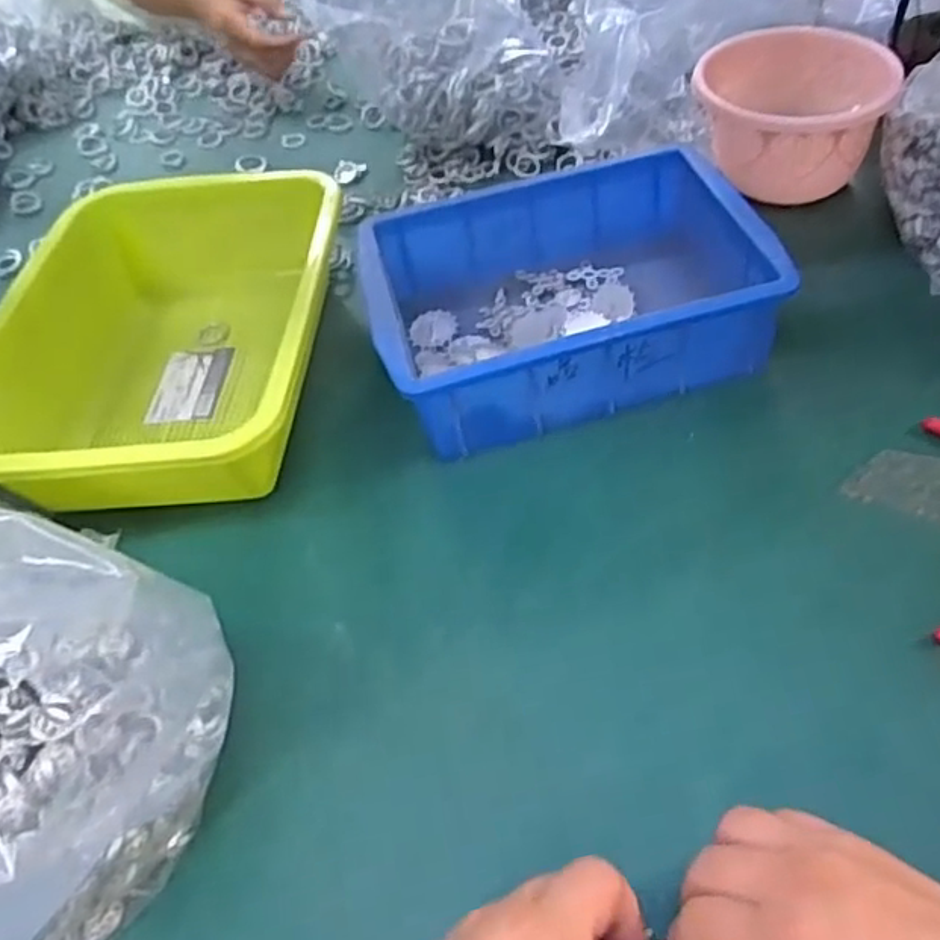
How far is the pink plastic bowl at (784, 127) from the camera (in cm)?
64.1
